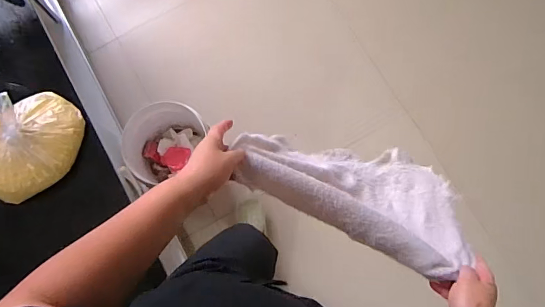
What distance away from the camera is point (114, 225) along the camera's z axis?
40.0 centimetres

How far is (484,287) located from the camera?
0.520 metres

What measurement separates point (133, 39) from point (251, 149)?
1.227 m

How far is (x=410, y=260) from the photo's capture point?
0.575 meters

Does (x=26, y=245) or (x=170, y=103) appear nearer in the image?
(x=26, y=245)

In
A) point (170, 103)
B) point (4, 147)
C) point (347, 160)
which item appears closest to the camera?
point (347, 160)

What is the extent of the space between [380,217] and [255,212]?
77.7 cm

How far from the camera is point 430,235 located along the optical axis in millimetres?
641

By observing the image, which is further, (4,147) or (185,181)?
(4,147)

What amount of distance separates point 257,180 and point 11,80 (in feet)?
2.859

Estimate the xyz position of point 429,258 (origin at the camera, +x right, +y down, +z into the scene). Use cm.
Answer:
(23.0, 15.4, 57.0)

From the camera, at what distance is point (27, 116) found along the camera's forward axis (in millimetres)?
897

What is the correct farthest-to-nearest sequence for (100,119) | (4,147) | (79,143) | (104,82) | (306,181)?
(104,82) → (100,119) → (79,143) → (4,147) → (306,181)

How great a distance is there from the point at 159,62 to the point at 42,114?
0.765 meters

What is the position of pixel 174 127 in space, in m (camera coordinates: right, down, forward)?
(-0.344, -0.091, 1.349)

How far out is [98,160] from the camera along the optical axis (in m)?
0.963

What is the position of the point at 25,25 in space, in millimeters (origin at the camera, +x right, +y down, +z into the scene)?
(-691, -356, 1071)

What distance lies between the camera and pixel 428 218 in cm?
67.4

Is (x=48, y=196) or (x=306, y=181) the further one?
(x=48, y=196)

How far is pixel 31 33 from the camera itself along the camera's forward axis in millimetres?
1091

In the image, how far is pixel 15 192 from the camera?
0.864 metres

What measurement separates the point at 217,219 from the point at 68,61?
754 millimetres

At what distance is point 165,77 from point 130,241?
1328 millimetres
